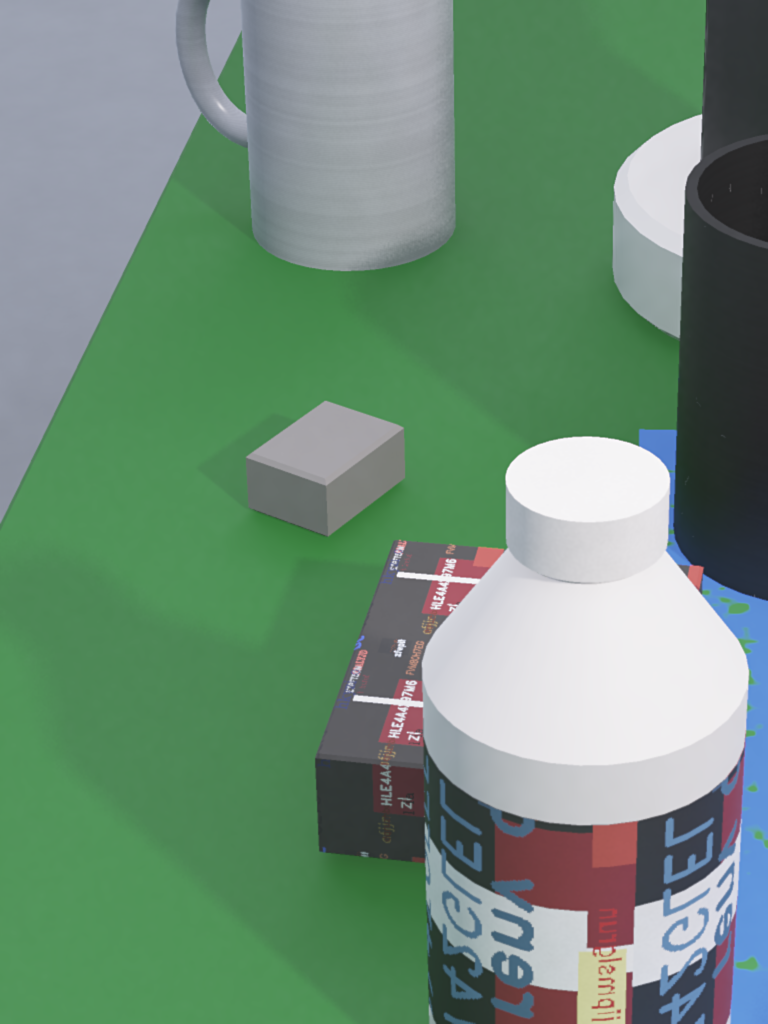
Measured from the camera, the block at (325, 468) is 77.5 cm away.
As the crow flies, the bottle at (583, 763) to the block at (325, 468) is 25.8 cm.
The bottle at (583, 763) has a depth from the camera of 52.9 cm.
